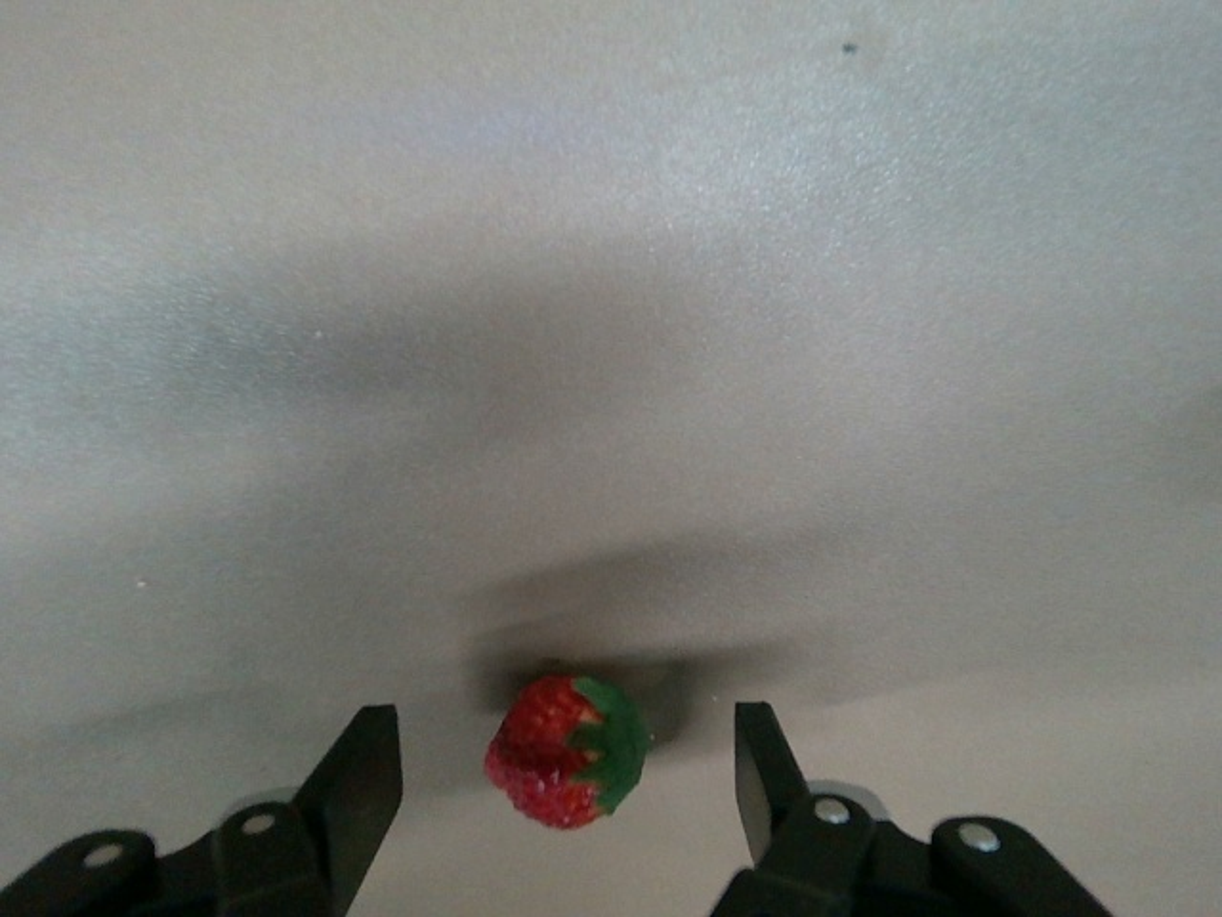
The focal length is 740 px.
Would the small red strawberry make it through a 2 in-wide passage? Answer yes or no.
Yes
